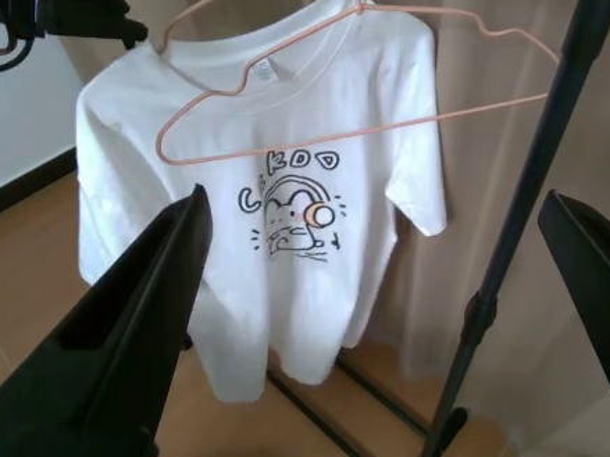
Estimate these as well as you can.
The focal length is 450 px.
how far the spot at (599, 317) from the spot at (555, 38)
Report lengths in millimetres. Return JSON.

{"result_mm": 449}

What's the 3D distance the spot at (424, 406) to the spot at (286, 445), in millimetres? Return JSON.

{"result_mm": 385}

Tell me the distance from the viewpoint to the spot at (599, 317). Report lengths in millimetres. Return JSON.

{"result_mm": 120}

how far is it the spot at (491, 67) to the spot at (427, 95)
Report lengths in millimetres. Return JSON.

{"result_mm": 94}

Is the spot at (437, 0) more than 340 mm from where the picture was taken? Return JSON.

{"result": true}

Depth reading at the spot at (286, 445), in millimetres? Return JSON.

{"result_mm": 1189}

